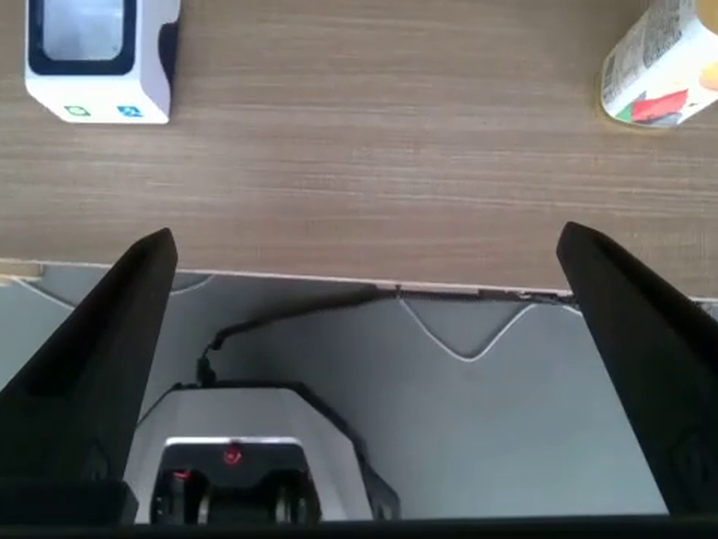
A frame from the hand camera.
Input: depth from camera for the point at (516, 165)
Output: Roughly 37 cm from the viewpoint.
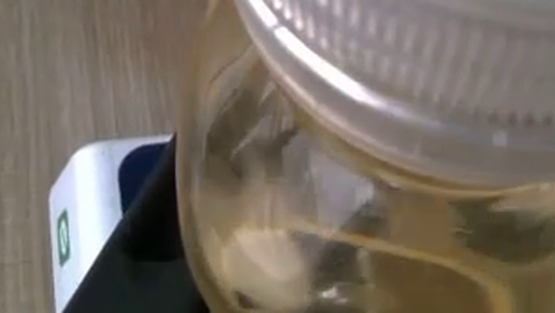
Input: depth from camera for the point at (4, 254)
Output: Roughly 22 cm from the viewpoint.
